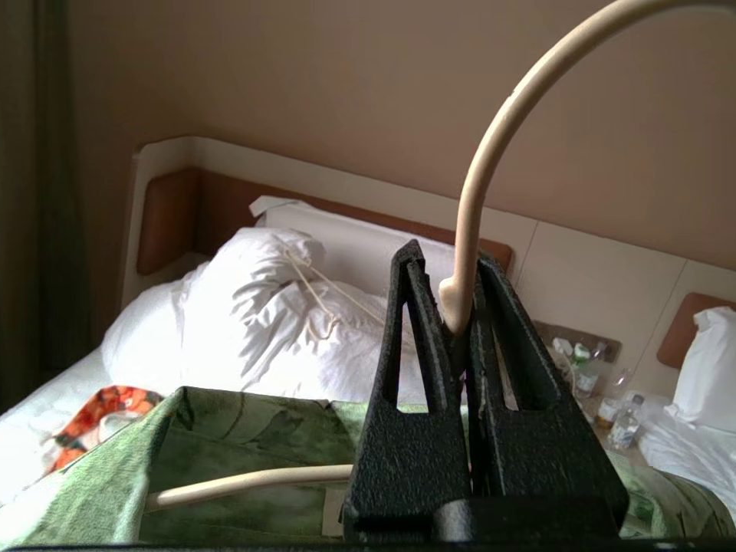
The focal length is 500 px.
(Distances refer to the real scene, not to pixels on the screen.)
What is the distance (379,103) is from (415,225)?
16.18 inches

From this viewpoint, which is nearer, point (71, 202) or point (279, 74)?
point (279, 74)

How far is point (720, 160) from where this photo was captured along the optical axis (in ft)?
4.917

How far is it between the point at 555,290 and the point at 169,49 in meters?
1.561

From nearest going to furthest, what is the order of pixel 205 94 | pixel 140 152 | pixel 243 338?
pixel 243 338, pixel 140 152, pixel 205 94

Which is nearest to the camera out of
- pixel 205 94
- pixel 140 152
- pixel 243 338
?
pixel 243 338

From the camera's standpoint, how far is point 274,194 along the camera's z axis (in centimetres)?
164.1

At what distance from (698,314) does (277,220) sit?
148.5cm

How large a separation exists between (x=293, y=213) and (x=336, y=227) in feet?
0.460

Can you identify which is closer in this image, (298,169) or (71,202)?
(298,169)

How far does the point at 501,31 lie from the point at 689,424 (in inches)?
57.42

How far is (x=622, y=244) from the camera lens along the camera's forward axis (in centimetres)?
164.8

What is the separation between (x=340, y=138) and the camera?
1.673m

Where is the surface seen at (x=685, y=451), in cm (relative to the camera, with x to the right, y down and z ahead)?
(100.3, 55.6, 147.0)

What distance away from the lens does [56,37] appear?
1745mm

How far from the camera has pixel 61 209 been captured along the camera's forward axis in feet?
6.282

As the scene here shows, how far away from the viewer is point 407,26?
4.973 feet

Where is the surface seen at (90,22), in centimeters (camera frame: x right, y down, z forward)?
(-91.6, -84.0, 170.6)

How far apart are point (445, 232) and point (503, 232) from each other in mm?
229

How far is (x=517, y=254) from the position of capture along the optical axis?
1.715m

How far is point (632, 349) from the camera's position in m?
1.774

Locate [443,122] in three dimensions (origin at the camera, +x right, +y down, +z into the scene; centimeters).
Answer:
(24.7, -50.2, 159.6)

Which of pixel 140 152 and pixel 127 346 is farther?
pixel 140 152
